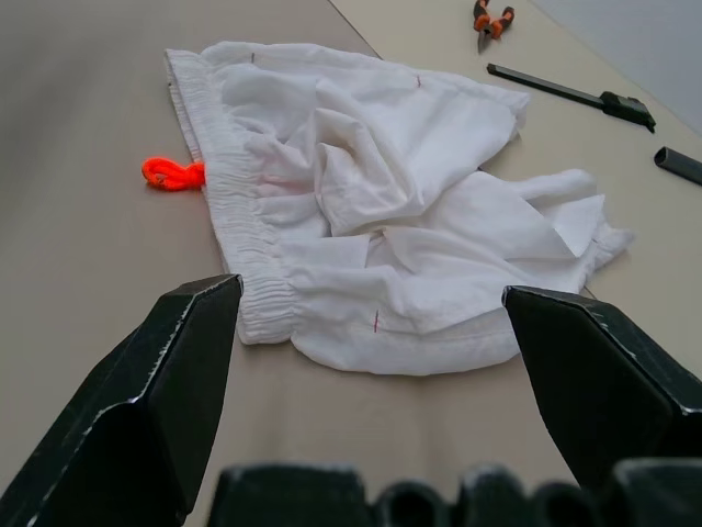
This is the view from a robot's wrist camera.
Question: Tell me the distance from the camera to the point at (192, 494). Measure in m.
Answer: 0.068 m.

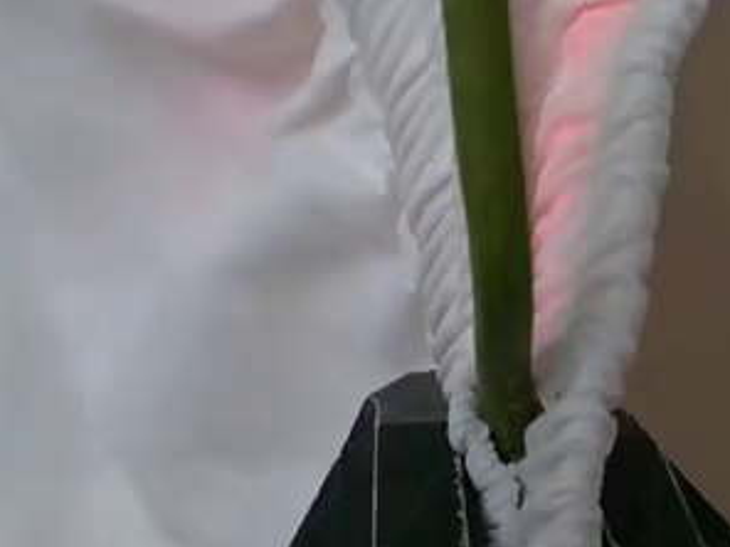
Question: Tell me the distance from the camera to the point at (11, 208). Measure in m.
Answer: 0.211 m.

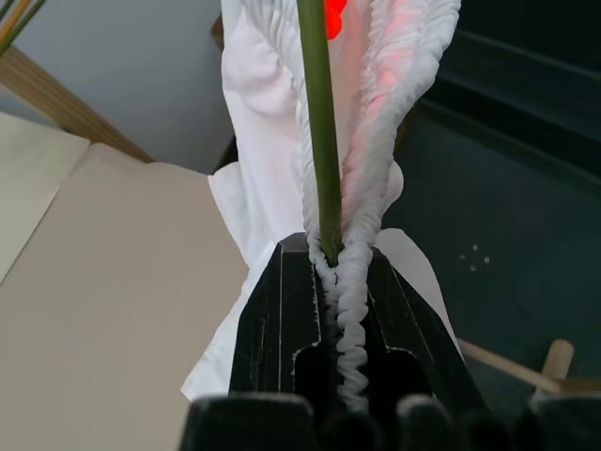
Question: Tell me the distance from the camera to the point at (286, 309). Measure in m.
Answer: 0.061 m.

